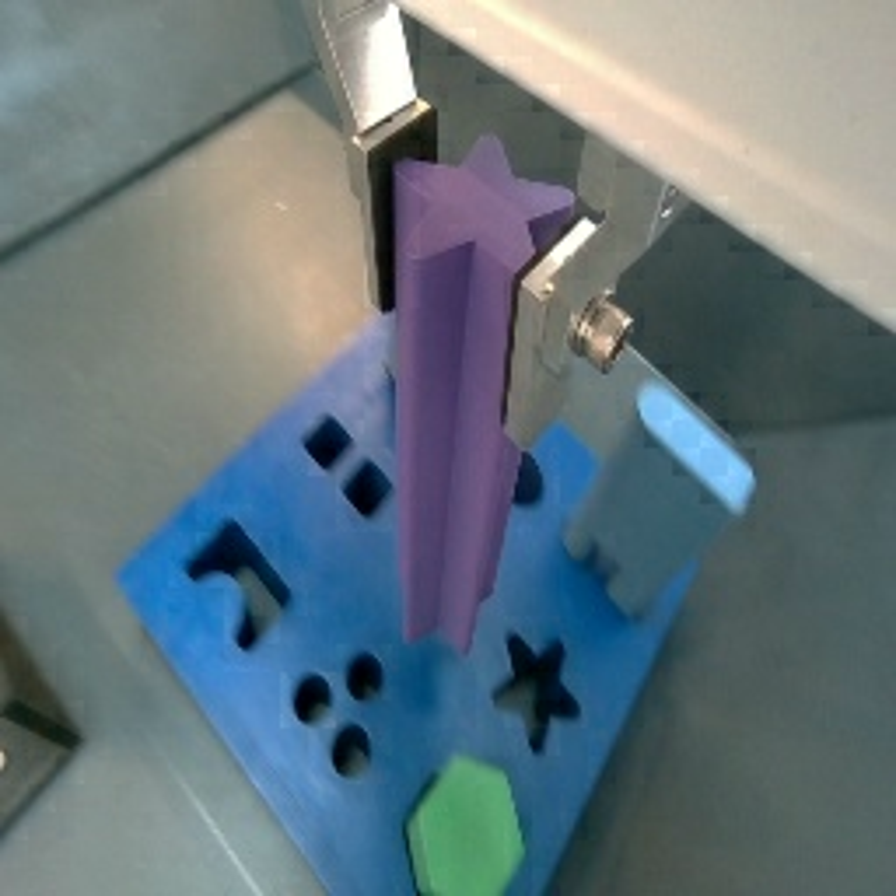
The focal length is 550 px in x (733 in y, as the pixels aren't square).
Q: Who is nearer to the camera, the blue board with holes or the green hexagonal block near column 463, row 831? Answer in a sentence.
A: Pretty sure it's the green hexagonal block.
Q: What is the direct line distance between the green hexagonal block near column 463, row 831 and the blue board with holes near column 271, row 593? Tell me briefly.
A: 0.166 meters or so.
